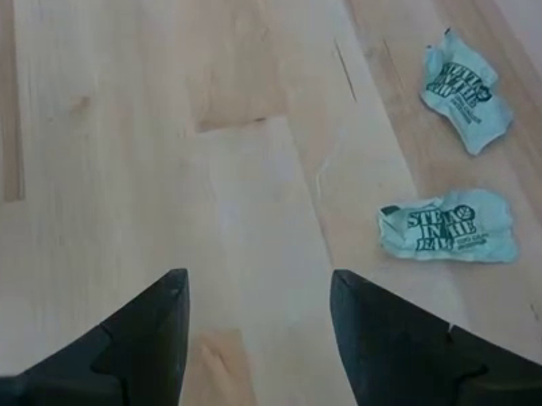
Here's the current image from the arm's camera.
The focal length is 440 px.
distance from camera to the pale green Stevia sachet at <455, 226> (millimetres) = 180
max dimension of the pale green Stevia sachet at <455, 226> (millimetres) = 55
